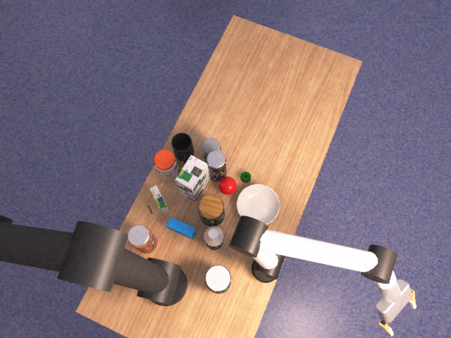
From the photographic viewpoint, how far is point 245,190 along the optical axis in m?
1.444

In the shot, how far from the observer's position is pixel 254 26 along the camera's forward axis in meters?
1.703

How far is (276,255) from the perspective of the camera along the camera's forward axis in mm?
1178

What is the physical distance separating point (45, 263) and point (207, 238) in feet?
1.888

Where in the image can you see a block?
(181, 228)

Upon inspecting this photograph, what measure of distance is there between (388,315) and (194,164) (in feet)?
2.321

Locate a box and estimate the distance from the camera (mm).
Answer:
(193,178), 1321 mm

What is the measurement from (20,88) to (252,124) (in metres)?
1.668

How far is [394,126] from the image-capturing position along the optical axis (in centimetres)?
240.3

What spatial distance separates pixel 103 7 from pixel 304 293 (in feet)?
7.014

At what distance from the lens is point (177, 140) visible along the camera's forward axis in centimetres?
148.2

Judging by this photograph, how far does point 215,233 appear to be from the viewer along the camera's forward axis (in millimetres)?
1280

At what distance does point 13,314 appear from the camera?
2.085 meters

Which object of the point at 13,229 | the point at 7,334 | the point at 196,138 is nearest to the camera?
the point at 13,229

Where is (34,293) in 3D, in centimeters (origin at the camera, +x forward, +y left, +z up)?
(211.6, 97.0, -63.4)

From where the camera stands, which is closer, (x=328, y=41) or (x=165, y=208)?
(x=165, y=208)

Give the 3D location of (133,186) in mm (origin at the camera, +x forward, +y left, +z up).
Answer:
(2300, 506, -95)

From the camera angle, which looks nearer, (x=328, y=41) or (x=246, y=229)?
(x=246, y=229)

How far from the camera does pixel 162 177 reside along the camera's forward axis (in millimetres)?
1465
